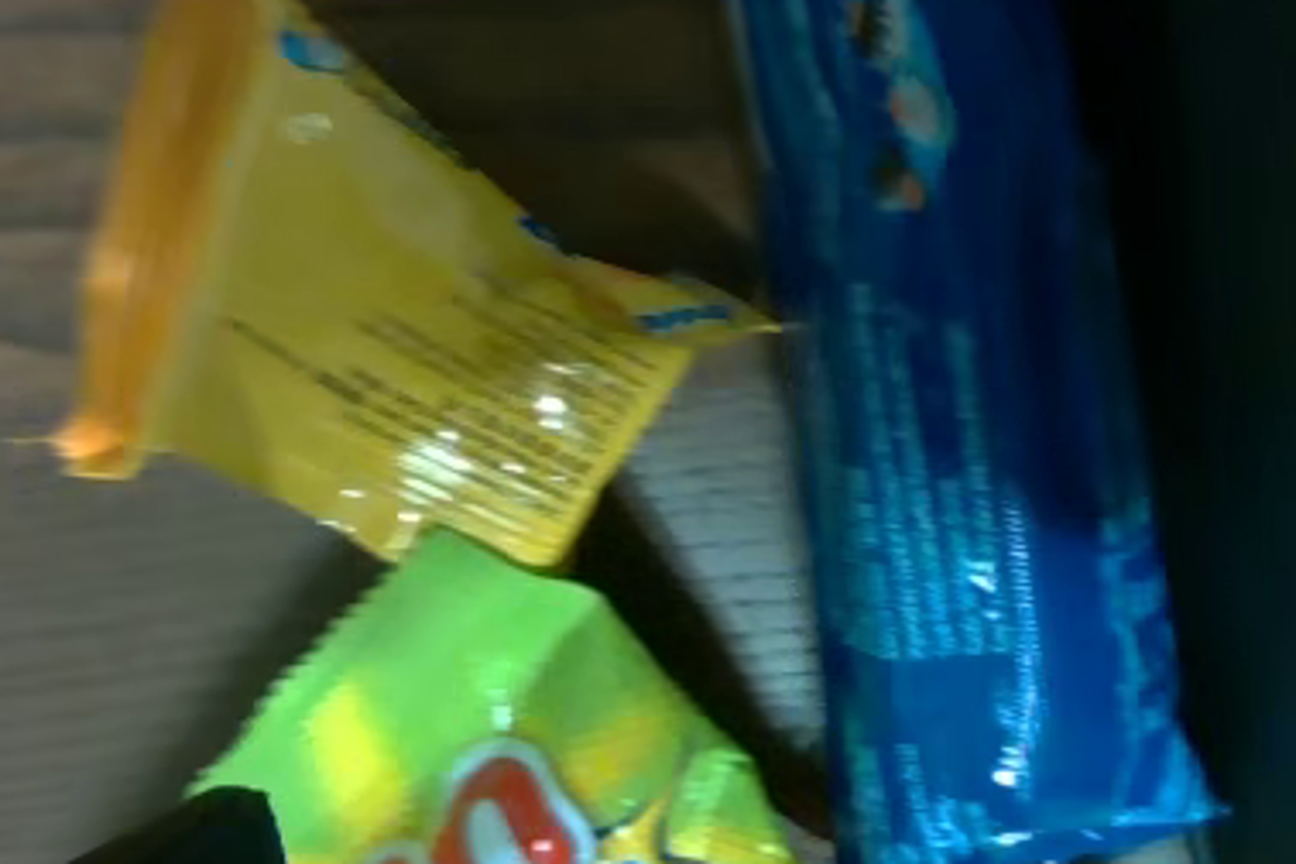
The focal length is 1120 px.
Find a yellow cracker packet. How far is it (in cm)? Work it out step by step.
Location: (351, 337)
Edge pixels: (116, 176), (581, 516)
Apparent size = sqrt((581 - 116)^2 + (516 - 176)^2) = 576 px
Physical size: about 6.1 cm
Depth = focal length * physical size / apparent size = 1120 * 6.1 / 576 = 11.9 cm
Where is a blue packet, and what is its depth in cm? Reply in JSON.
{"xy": [1013, 766], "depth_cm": 13.0}
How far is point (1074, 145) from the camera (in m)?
0.11
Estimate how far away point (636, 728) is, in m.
0.14
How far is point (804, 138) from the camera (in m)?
0.12
